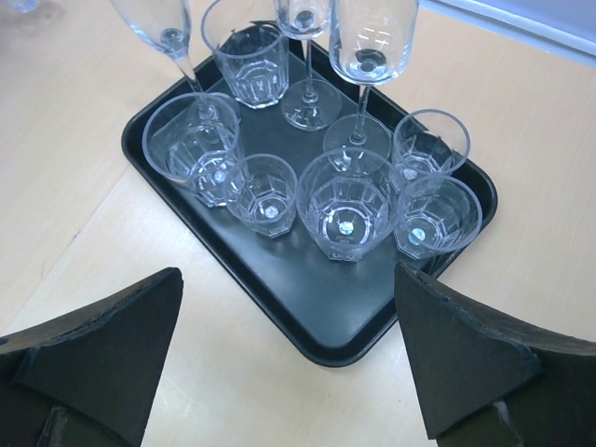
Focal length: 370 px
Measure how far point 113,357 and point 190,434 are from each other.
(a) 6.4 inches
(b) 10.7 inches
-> (b) 10.7 inches
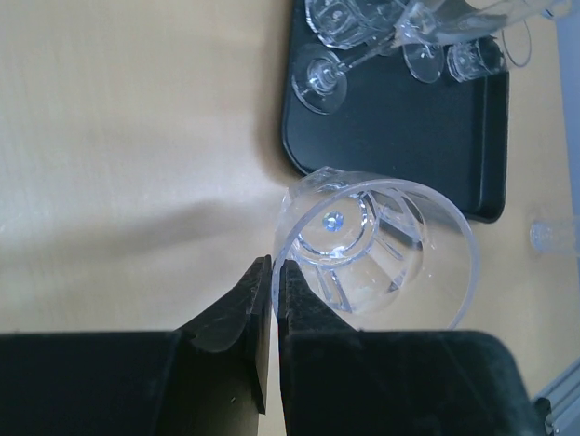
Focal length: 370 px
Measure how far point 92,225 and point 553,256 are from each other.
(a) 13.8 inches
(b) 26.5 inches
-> (b) 26.5 inches
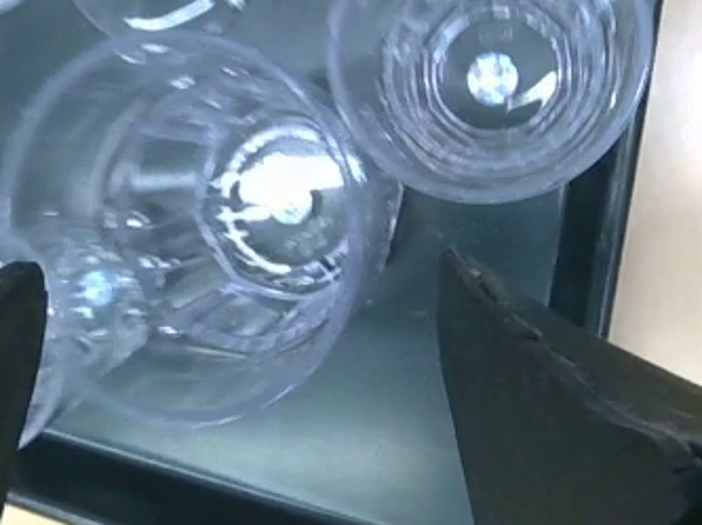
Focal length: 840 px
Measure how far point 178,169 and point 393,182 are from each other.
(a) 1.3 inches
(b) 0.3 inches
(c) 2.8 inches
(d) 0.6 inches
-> (c) 2.8 inches
